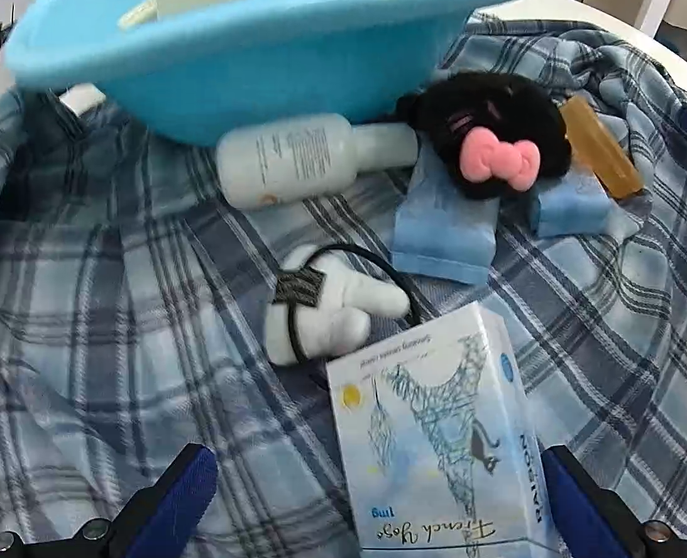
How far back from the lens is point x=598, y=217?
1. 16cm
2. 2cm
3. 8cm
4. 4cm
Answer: 1.
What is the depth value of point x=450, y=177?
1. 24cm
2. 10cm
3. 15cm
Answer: 3.
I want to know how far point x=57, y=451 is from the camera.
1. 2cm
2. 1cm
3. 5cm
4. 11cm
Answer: 4.
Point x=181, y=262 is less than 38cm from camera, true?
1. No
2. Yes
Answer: 2.
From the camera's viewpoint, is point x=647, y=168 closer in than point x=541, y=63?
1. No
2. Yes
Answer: 2.
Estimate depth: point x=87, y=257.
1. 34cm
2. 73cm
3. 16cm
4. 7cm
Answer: 3.
